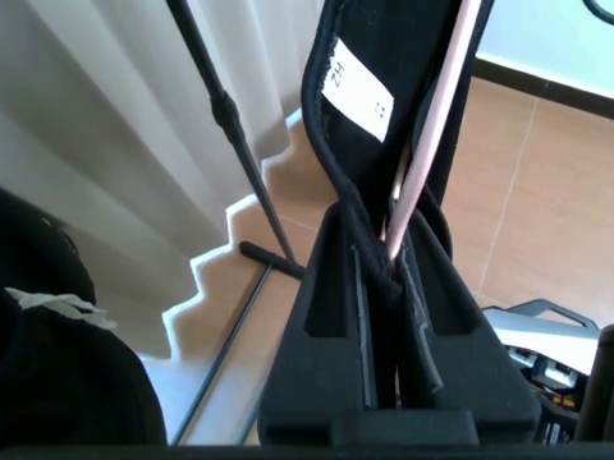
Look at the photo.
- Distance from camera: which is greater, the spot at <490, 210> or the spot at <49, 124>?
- the spot at <490, 210>
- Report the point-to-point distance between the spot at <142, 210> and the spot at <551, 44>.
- 1.31 m
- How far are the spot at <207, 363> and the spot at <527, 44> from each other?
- 1.43 m
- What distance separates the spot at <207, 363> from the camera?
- 1.25 m
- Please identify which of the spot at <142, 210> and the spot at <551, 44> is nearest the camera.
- the spot at <142, 210>
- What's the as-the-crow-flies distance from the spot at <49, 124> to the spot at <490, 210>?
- 1.20 m
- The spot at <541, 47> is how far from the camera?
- 1.29 m
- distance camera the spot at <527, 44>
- 1.31 m
